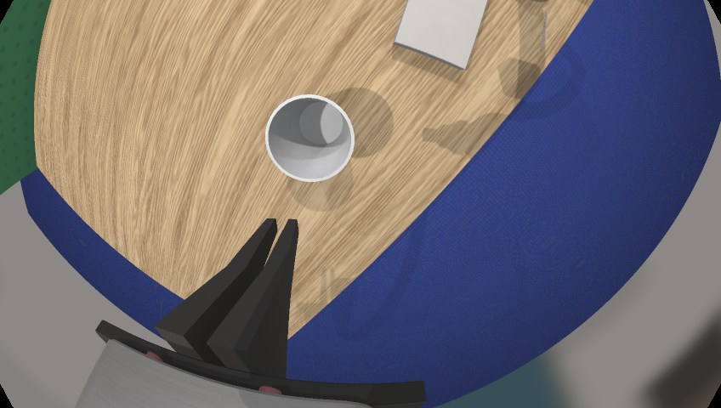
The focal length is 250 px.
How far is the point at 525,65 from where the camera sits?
0.804 ft

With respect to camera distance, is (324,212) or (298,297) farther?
(298,297)

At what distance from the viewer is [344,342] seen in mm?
2229

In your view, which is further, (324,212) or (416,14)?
(324,212)

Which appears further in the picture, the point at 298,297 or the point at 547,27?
the point at 298,297

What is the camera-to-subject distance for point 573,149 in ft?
4.03

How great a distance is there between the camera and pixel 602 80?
3.170 feet

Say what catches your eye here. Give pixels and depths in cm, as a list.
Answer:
- cup (309, 138): 29.8 cm

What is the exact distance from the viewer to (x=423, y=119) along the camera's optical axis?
290 mm

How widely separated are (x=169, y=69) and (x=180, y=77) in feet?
0.09

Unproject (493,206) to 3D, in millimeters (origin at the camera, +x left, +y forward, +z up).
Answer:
(-850, 1448, -14)

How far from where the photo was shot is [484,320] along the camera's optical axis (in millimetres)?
2097

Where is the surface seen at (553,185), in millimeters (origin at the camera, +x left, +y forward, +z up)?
(-1325, 1368, 126)

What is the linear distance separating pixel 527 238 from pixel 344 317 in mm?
1617

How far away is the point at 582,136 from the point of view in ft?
3.87

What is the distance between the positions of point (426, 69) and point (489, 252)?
1712 millimetres

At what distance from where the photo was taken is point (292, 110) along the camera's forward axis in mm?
244

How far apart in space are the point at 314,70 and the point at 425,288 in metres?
1.83
